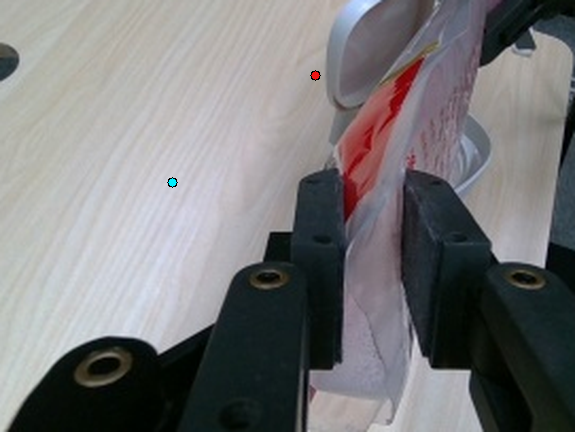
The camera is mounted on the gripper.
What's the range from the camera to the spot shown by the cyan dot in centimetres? 38.7 cm
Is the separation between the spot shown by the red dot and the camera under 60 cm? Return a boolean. True
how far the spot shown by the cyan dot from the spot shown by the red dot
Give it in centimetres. 16.6 cm
